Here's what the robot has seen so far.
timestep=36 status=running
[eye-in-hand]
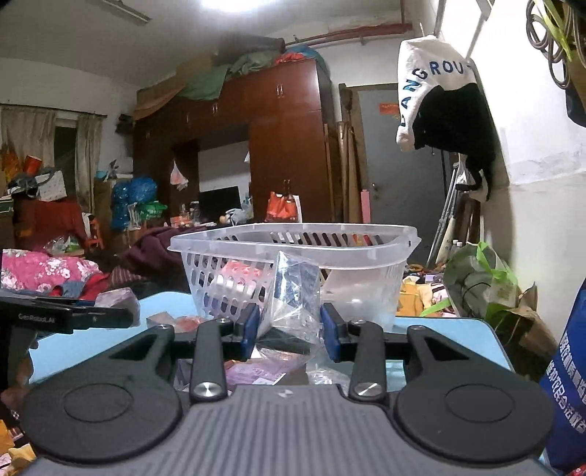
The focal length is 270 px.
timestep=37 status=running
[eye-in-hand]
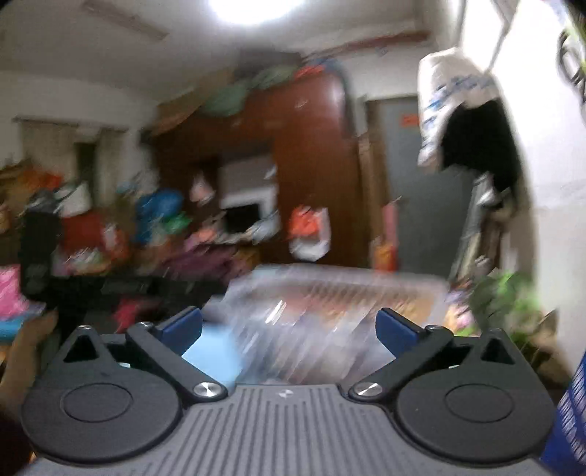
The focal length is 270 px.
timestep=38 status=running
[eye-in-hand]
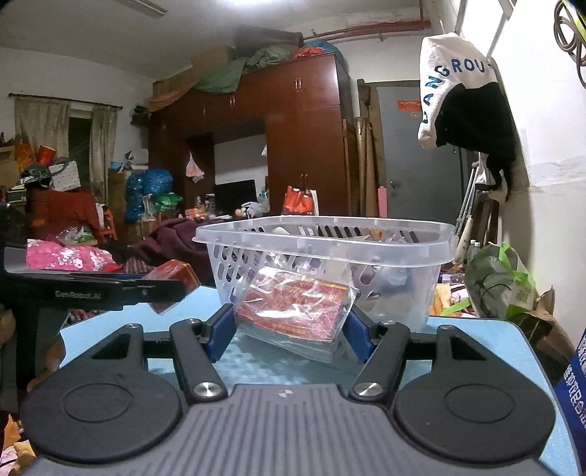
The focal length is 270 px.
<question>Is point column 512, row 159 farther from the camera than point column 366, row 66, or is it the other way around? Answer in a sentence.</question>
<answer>Comparing point column 512, row 159 with point column 366, row 66, the object at greater depth is point column 366, row 66.</answer>
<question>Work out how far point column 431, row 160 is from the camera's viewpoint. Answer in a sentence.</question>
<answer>Point column 431, row 160 sits 2.2 m from the camera.</answer>
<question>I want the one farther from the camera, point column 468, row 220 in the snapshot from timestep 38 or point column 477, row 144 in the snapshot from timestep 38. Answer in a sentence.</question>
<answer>Looking at point column 468, row 220 in the snapshot from timestep 38 and point column 477, row 144 in the snapshot from timestep 38, the one further back is point column 468, row 220 in the snapshot from timestep 38.</answer>
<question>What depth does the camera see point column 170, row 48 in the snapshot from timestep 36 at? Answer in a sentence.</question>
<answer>Point column 170, row 48 in the snapshot from timestep 36 has a depth from the camera of 2.6 m.</answer>
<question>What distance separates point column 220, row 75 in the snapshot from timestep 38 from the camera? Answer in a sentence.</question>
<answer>In camera coordinates, point column 220, row 75 in the snapshot from timestep 38 has a depth of 2.6 m.</answer>
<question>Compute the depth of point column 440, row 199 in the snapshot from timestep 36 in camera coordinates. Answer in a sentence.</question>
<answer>The range from the camera to point column 440, row 199 in the snapshot from timestep 36 is 2.3 m.</answer>
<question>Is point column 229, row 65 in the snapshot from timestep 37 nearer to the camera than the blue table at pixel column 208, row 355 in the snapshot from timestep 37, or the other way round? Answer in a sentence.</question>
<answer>Between the blue table at pixel column 208, row 355 in the snapshot from timestep 37 and point column 229, row 65 in the snapshot from timestep 37, the one that comes first in depth is the blue table at pixel column 208, row 355 in the snapshot from timestep 37.</answer>
